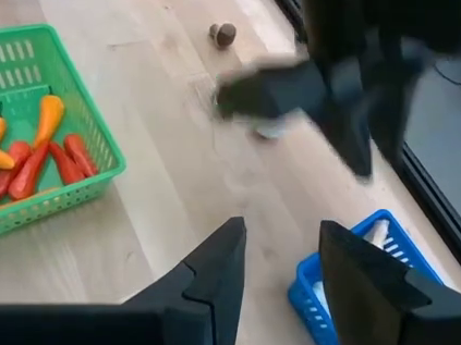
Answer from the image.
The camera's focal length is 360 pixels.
If x were measured leftward from the right edge, which of the blue basket at [399, 246] and the image centre would have the higher x, the object or the centre?
the centre
If you ran np.fliplr on the photo, which side would the green basket at [9, 62] appear on, right or left?
right
